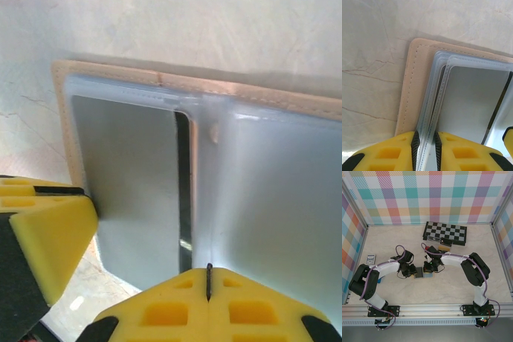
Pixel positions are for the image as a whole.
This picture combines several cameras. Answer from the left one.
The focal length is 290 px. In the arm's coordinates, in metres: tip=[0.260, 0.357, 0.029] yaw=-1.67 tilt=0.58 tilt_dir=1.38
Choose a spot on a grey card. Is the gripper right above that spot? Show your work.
Grey card: pixel (125, 181)
Spot straight below the gripper: (235, 253)
Error right in the image ≈ -0.052 m
Error up in the image ≈ 0.017 m
Image right, in the arm's axes = (cos(yaw), sin(yaw)) = (cos(-1.67), sin(-1.67)) = (-0.099, -0.995)
Image up, in the arm's axes = (-sin(yaw), cos(yaw)) = (0.995, -0.099)
Move = error right × image right + error up × image up = -0.052 × (-0.099, -0.995) + 0.017 × (0.995, -0.099) = (0.022, 0.050) m
Target = tip + move = (0.260, 0.357) + (0.022, 0.050) = (0.282, 0.407) m
Length of the move = √(0.022² + 0.050²) = 0.055 m
Lined up (within 0.02 m)? 0.055 ≥ 0.02, so no
